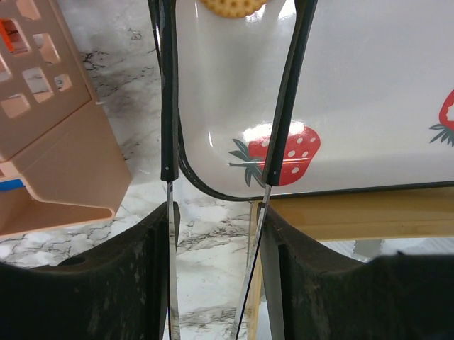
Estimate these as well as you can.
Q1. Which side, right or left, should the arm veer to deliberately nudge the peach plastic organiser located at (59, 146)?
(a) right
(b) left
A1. b

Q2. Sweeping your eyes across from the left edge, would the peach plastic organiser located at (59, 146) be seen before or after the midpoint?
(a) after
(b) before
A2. b

